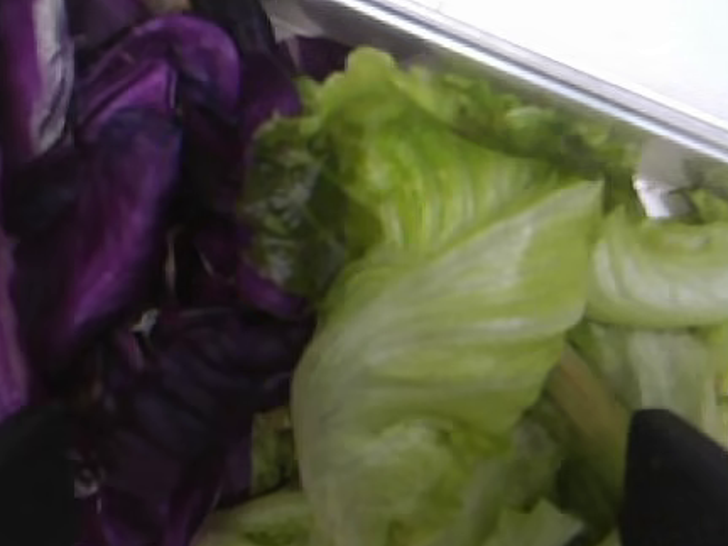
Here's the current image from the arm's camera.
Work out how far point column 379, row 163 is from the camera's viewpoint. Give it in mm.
140 millimeters
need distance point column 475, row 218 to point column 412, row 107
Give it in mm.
21 millimeters
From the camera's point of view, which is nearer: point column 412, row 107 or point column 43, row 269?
Point column 412, row 107
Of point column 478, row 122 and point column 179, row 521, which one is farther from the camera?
Point column 179, row 521
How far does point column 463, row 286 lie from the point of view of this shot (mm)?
135 millimeters
